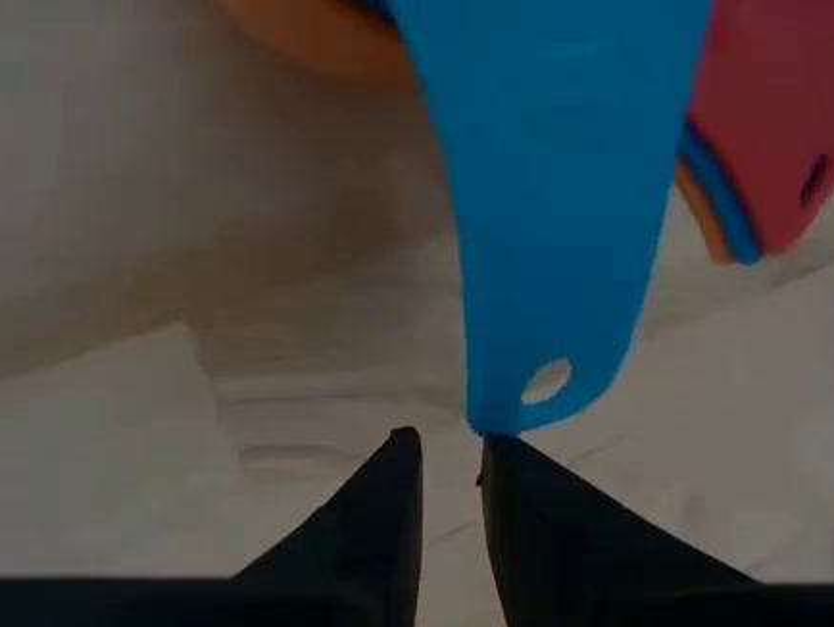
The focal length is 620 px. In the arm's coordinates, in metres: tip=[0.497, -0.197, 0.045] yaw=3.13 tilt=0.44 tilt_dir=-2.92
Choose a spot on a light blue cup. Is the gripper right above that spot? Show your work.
Light blue cup: pixel (562, 175)
Going straight down, the gripper lands at: (372, 394)
Offset right in the image ≈ 0.002 m
Offset up in the image ≈ 0.048 m
Image right, in the arm's axes = (cos(yaw), sin(yaw)) = (cos(3.13), sin(3.13)) = (-1.000, 0.012)
Image up, in the arm's axes = (-sin(yaw), cos(yaw)) = (-0.012, -1.000)
Move = offset right × image right + offset up × image up = 0.002 × (-1.000, 0.012) + 0.048 × (-0.012, -1.000) = (-0.003, -0.048) m
New position = tip + move = (0.497, -0.197) + (-0.003, -0.048) = (0.494, -0.245) m
Distance to move = √((-0.003)² + (-0.048)²) = 0.048 m
Lined up (within 0.02 m)? 0.048 ≥ 0.02, so no
